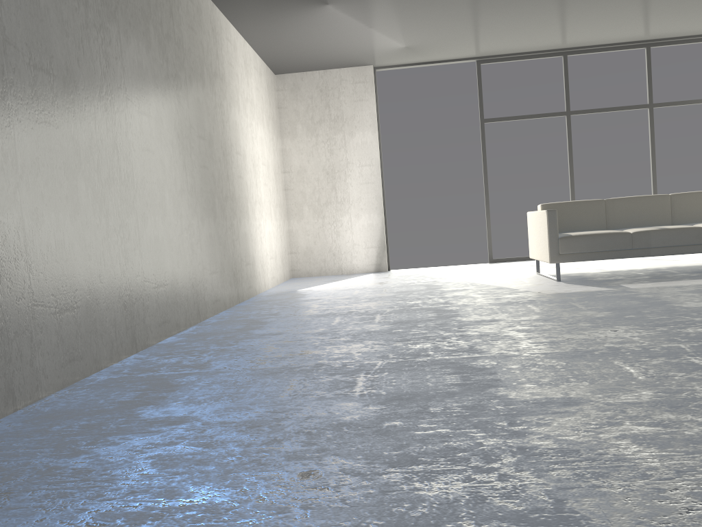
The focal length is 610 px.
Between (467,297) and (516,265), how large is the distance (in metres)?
2.66

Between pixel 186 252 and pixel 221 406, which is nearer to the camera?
pixel 221 406

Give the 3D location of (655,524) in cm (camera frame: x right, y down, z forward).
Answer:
(54, 46, 108)

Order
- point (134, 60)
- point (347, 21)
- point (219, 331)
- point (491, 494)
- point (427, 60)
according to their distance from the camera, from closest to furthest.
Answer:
1. point (491, 494)
2. point (134, 60)
3. point (219, 331)
4. point (347, 21)
5. point (427, 60)

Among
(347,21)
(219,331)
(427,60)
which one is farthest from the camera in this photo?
(427,60)

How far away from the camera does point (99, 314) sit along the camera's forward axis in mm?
2819

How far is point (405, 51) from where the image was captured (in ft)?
22.5

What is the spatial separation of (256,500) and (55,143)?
1.91 metres

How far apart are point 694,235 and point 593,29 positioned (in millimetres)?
2860

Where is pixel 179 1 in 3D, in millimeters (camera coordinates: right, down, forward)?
(-1185, -1811, 4210)

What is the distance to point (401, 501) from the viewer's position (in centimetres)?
124

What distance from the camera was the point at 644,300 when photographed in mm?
3626

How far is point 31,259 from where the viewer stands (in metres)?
2.33

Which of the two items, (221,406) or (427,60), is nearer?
(221,406)

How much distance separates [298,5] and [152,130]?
229 cm

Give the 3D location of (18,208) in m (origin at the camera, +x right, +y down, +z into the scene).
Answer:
(-1.25, -0.20, 2.28)

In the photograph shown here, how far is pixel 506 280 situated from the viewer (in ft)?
17.7

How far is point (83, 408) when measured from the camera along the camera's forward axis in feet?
7.06

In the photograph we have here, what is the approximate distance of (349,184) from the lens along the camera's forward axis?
744 centimetres

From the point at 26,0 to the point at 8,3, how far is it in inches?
5.2

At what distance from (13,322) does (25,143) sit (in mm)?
694

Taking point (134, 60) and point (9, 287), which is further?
point (134, 60)

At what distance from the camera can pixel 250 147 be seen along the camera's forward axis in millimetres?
5935
